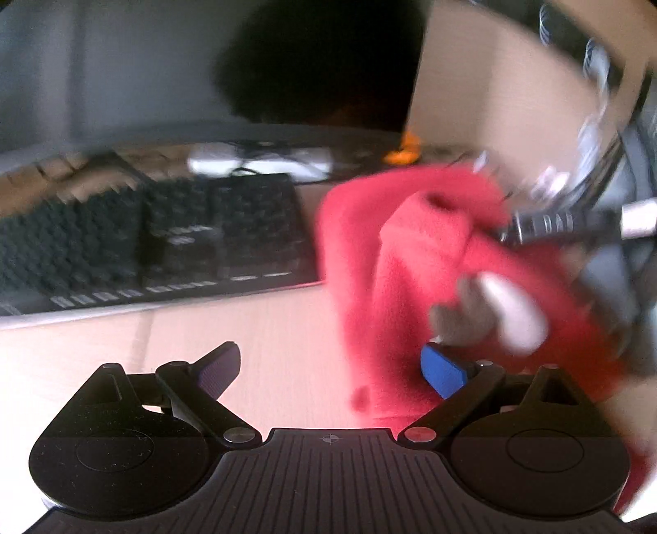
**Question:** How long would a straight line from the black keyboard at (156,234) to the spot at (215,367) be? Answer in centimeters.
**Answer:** 16

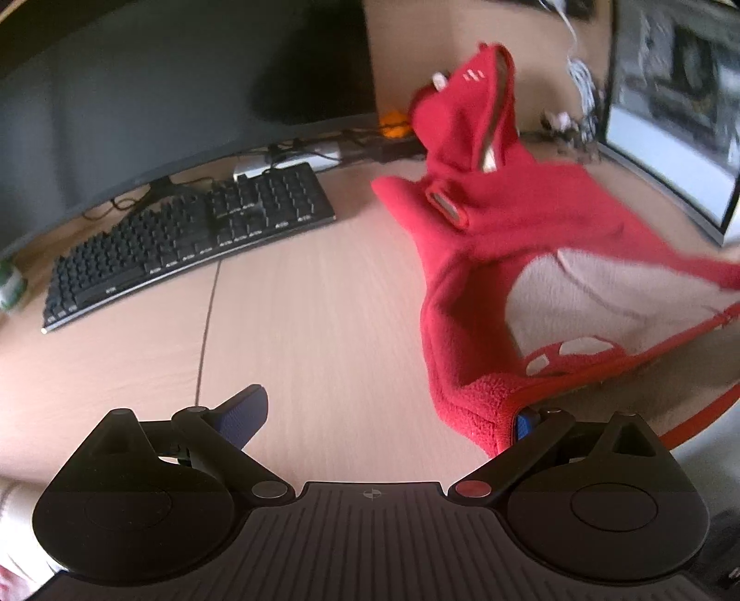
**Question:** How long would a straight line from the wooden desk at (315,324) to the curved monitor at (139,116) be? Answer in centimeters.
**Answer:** 34

